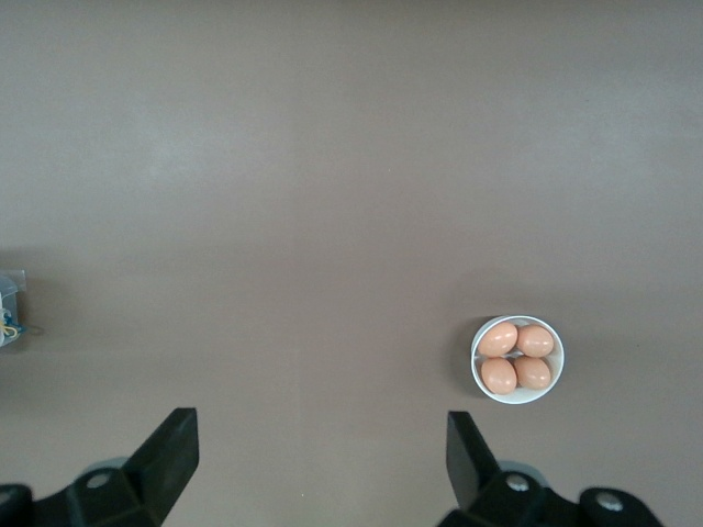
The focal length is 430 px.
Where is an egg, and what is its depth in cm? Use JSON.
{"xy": [499, 339], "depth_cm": 54.0}
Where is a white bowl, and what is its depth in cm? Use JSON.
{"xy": [523, 395], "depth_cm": 55.2}
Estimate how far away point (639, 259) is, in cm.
56.5
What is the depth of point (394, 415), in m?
0.603
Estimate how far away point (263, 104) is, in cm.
54.4
